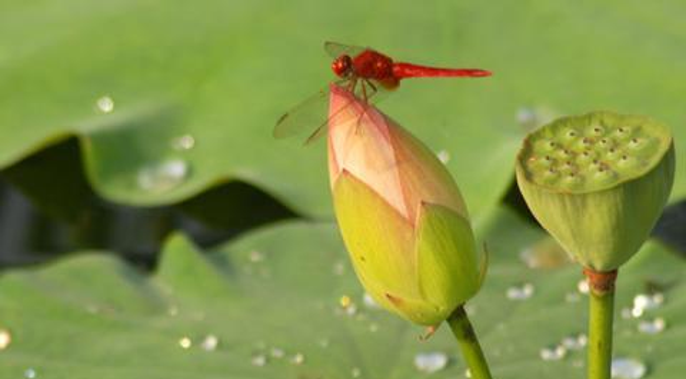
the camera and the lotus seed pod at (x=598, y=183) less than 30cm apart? No
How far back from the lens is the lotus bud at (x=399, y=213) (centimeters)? Roughly 56.5cm.
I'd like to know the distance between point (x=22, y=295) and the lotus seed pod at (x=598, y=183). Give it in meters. 0.346m
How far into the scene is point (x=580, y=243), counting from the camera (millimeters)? About 561mm.
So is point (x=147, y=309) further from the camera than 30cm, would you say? Yes
